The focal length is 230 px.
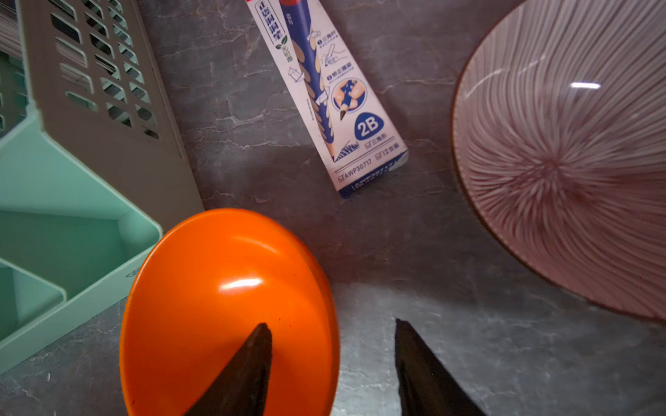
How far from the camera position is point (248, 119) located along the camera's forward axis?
0.620 ft

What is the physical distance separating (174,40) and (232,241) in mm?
212

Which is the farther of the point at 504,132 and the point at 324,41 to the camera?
the point at 324,41

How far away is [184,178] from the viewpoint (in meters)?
0.18

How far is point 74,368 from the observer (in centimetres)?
19.7

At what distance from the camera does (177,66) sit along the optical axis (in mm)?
217

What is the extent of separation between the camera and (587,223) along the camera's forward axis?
108mm

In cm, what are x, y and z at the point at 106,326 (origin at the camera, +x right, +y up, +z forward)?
(-18.6, -9.5, 19.5)

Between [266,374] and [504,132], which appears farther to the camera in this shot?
[504,132]

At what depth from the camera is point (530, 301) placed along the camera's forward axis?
12.7 cm

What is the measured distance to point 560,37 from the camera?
4.02 inches

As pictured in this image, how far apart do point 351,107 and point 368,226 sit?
0.241 ft

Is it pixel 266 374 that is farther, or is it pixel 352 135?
pixel 352 135

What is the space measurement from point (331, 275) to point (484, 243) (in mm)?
94

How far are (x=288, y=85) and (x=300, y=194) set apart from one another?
0.240ft

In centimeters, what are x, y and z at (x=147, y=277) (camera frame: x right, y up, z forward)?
(-9.8, -3.7, 12.6)

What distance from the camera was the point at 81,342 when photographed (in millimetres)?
199
